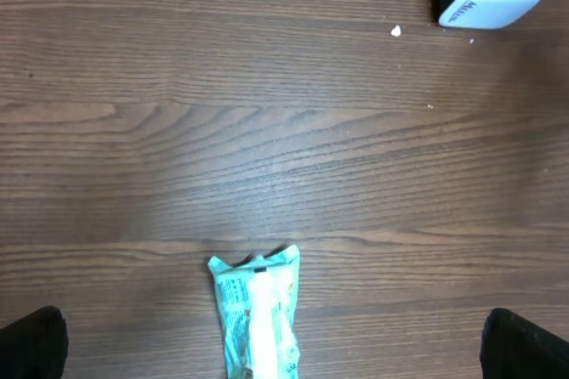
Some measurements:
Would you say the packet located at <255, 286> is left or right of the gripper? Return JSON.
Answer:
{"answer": "left"}
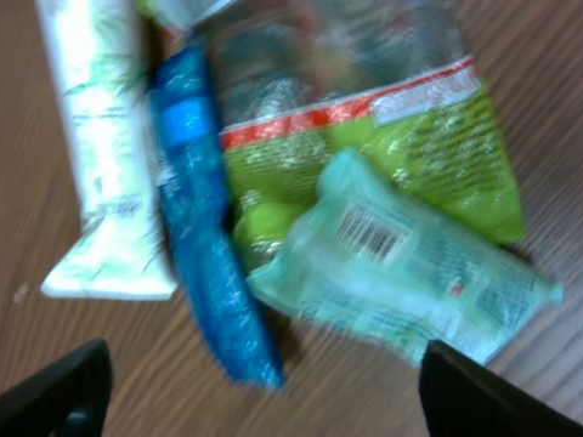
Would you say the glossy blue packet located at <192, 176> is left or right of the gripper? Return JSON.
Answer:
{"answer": "left"}
